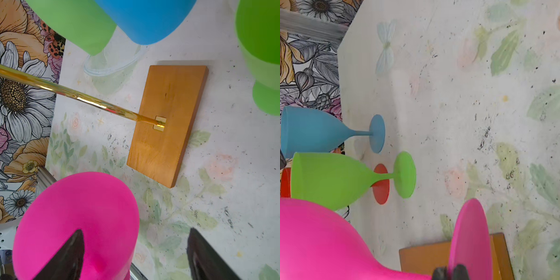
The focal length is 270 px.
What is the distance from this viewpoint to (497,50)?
30.0 centimetres

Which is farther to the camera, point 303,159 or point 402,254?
point 402,254

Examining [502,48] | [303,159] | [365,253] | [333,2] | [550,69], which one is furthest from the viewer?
[333,2]

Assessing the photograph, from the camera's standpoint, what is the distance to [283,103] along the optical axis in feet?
2.37

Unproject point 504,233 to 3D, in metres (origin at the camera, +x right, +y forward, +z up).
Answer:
(0.094, 0.290, -0.095)

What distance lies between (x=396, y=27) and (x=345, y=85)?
0.953 feet

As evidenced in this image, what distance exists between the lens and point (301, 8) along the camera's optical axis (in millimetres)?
759

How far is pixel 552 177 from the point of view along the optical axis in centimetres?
24.2

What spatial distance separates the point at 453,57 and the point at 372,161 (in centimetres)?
30.3

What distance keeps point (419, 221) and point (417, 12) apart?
12.57 inches

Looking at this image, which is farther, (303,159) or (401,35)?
(401,35)

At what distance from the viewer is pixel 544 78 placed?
0.821ft

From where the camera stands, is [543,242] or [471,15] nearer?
[543,242]

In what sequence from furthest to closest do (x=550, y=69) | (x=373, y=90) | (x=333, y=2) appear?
(x=333, y=2) → (x=373, y=90) → (x=550, y=69)

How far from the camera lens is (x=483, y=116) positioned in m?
0.32

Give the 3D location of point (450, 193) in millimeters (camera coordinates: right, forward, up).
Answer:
(44, 371, -67)

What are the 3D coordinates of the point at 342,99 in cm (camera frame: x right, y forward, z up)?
(-20.9, 76.8, 10.6)

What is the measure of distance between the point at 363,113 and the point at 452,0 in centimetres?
34.1

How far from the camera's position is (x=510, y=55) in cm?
28.4

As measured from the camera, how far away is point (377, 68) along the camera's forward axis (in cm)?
57.7

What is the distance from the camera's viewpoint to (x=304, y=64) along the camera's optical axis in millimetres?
784

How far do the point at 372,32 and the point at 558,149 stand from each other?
0.48 meters
